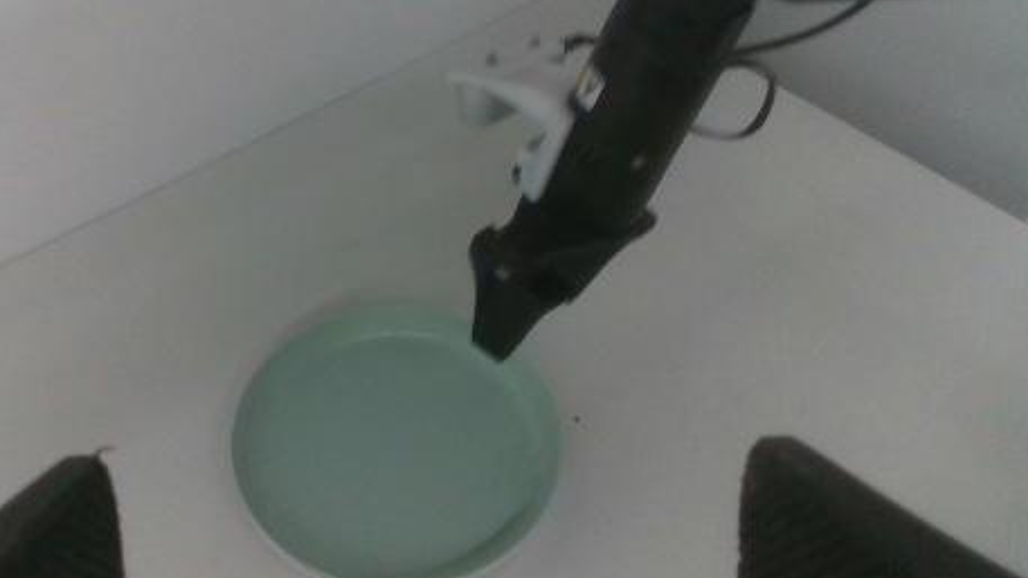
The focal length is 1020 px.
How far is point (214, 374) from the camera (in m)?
0.658
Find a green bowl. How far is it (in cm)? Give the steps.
Location: (392, 446)
Opposite edges: (266, 361), (518, 538)
Size in the image = √((518 - 266)² + (538 - 361)²) = 308 px
Actual size ≈ 19.3 cm
Depth = focal length × actual size / size in the image = 1020 × 19.3 / 308 = 63.9 cm
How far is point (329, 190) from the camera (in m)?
0.781
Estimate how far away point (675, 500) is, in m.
0.585
